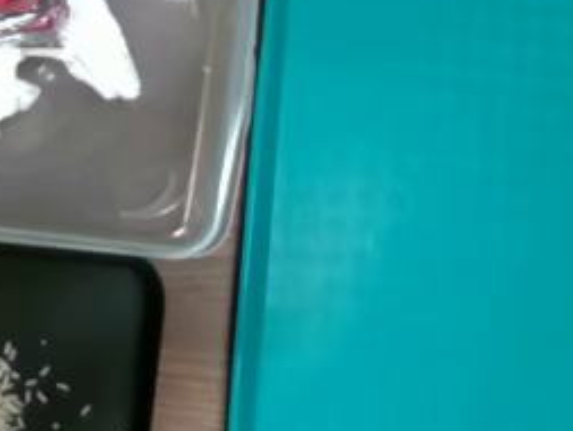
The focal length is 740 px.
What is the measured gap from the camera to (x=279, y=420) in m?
0.420

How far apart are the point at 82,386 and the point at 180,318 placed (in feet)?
0.213

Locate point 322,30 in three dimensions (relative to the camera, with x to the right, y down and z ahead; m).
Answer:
(0.021, -0.109, 0.438)

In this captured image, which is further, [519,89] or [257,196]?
[519,89]

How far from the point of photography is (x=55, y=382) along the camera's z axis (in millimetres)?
401

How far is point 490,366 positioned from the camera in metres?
0.444

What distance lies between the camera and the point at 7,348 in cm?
39.7

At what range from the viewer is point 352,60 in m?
0.440

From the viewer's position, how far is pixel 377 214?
0.438 m

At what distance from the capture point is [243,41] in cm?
33.3

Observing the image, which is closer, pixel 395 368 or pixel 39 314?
pixel 39 314

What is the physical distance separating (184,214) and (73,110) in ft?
0.276

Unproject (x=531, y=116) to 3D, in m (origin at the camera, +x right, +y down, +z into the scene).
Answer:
(0.151, -0.061, 0.458)

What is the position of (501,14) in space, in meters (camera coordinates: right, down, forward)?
(0.133, -0.124, 0.458)

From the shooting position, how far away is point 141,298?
411 mm

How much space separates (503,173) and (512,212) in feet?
0.079

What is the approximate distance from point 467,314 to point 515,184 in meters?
0.085

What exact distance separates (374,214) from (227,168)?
133 millimetres

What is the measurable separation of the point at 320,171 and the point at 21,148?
16.8 cm

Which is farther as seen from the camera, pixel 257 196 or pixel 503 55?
pixel 503 55

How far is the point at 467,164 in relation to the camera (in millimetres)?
449
